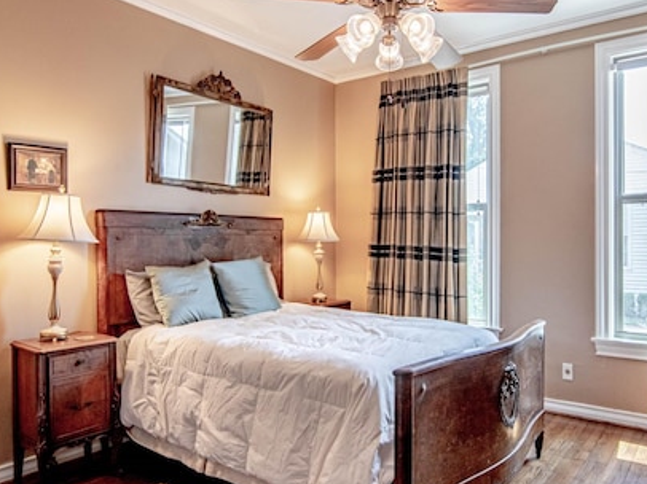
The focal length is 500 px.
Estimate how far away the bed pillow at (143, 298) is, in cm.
310.7
